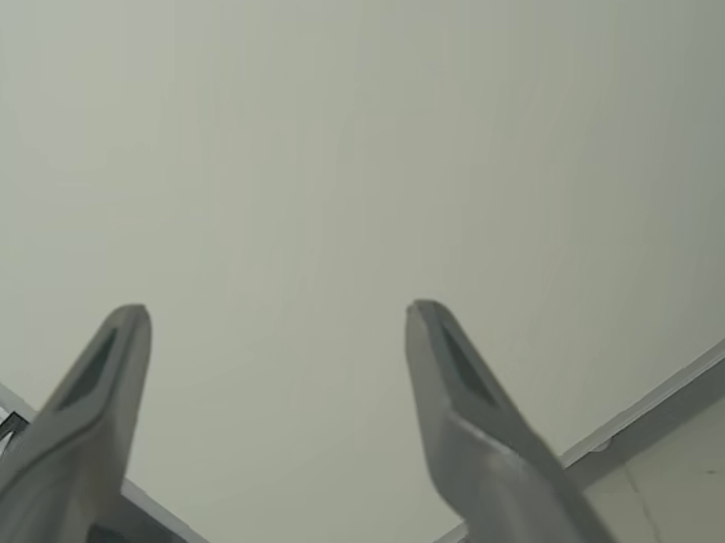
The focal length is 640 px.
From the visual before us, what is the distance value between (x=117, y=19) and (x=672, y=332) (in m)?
0.717

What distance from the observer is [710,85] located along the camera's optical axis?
68.3 centimetres

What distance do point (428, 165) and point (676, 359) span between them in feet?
1.242

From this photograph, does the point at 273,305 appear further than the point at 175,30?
Yes

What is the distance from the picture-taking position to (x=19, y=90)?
26.37 inches

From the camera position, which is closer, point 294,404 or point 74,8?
point 74,8

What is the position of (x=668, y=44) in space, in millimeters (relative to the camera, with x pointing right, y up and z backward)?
(300, 225, -667)

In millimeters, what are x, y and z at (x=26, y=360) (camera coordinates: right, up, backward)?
(-453, -122, -801)

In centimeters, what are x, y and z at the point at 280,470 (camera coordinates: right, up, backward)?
(-11.5, -27.4, -86.4)

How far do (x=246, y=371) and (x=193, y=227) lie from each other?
7.97 inches

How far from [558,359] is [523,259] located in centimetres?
13.9

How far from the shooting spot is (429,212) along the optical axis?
729 mm

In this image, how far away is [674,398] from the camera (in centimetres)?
90.1

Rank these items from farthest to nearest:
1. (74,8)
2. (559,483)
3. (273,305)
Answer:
(273,305) > (74,8) > (559,483)

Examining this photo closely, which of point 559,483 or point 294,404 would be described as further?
point 294,404

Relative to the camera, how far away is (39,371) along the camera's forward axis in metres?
0.806

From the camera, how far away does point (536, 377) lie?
0.807 m

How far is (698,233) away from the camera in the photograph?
74.1cm

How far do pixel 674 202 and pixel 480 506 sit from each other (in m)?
0.727

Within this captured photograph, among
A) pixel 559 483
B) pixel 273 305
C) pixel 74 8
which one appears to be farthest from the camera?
pixel 273 305

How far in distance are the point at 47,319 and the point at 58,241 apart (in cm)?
11.5

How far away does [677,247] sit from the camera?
2.450ft

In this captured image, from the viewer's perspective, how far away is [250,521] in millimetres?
900
